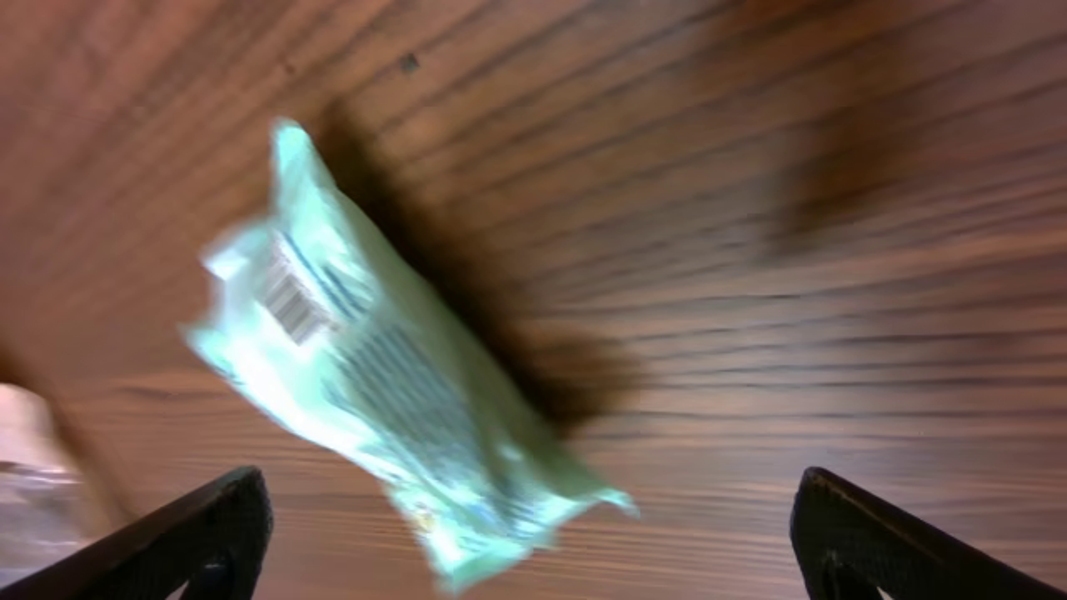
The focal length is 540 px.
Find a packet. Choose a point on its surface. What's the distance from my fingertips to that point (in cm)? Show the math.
Where the fingertips would meet: pixel (527, 496), depth ≈ 9.5 cm
Packet: pixel (392, 402), depth ≈ 12.5 cm
Forward = object depth - fingertip depth = 12.5 - 9.5 = 3.0 cm
Right of the fingertips ≈ -3.1 cm
Down from the fingertips ≈ -1.1 cm
Total distance = √(forward² + right² + down²) = √(3.0² + (-3.1)² + (-1.1)²) = 4.5 cm
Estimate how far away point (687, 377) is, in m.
0.143
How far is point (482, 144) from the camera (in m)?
0.127
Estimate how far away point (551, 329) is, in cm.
14.8
